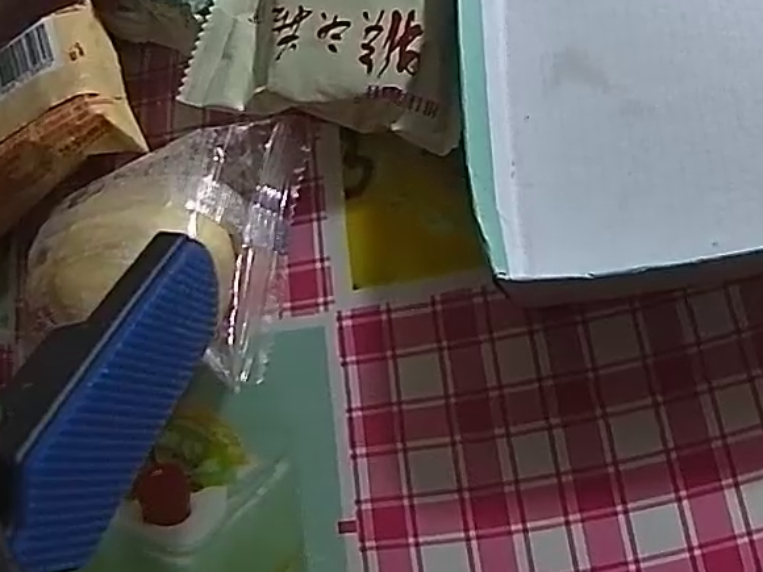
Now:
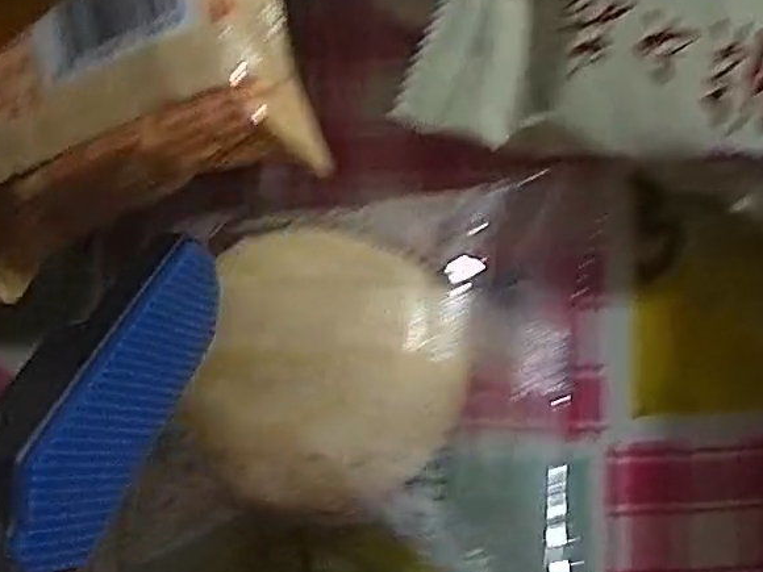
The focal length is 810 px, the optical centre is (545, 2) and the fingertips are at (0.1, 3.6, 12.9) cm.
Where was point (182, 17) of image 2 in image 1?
[52, 60]
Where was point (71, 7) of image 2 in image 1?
out of view
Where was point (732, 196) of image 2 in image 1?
[390, 123]
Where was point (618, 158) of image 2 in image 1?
[314, 107]
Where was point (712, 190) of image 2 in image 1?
[381, 123]
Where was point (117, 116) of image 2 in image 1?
[16, 124]
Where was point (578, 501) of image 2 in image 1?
[320, 358]
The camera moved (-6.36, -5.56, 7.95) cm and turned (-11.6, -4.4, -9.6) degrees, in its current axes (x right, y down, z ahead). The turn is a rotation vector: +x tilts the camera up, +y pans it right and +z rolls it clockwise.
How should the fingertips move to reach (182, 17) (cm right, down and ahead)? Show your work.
In image 1: (52, 60)
Lens distortion: large, but it mostly cancels out here
With the camera's turn undone = (52, 60) rotated by (11.6, 4.4, 9.6) degrees = (137, -179)
Parallax in y = -179 − 17 = -196 px
Pixels from centre = -179 − 2 = -181 px
Depth = (focal length × move down − pixels from centre × move ahead) ÷ parallax = (810 × (-5.56) − (-181) × 7.95) ÷ (-196) = (-4503.6 − (-1438.95)) ÷ (-196) = -3064.65 ÷ (-196) = 15.6 cm
Right of the camera ≈ -7.5 cm
Down from the camera ≈ 0.3 cm
From the fingertips = (right, down, depth) − fingertips = (-7.5, 0.3, 15.6) − (0.1, 3.6, 12.9) = (-7.6, -3.3, 2.7) cm
Between the fingers? no
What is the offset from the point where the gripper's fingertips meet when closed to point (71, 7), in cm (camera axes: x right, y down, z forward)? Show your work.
In image 1: out of view, so can't triangulate
Depth by eye ≈ 15.3 cm
Right of the camera ≈ -10.2 cm
Down from the camera ≈ 0.1 cm
From the fingertips = (right, down, depth) − fingertips = (-10.2, 0.1, 15.3) − (0.1, 3.6, 12.9) = (-10.3, -3.5, 2.4) cm
Between the fingers? no
